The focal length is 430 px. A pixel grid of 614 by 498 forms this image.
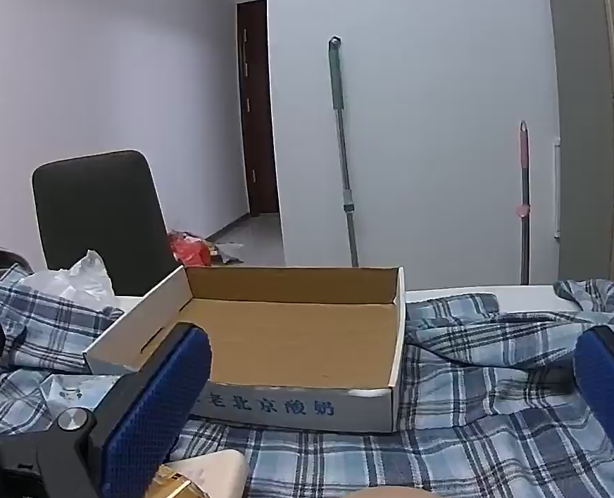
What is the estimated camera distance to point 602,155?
0.826m

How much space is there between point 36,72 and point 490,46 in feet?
6.563

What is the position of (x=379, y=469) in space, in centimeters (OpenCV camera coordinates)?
(3.6, 13.0, 22.8)

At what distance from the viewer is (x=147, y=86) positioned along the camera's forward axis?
2.631 m

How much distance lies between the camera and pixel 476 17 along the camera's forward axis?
113.7cm

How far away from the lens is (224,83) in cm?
374.2

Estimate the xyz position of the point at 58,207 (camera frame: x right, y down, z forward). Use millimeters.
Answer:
(-663, -88, 1002)

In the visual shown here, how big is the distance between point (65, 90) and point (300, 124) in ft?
4.678

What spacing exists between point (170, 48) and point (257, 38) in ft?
4.209

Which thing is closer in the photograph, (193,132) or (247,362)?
(247,362)

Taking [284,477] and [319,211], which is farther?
[319,211]

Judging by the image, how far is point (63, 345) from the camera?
0.357 m

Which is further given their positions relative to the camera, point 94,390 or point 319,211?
point 319,211

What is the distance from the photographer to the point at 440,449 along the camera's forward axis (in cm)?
23.3

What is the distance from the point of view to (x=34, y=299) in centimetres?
37.9

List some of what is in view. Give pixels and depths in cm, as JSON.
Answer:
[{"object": "empty cardboard box", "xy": [293, 345], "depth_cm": 37.2}, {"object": "mop", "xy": [346, 155], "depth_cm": 136.2}, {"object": "blue plaid cloth", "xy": [532, 464], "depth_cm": 20.2}]

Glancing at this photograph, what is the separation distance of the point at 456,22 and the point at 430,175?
50.5cm

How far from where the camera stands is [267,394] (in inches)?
10.40
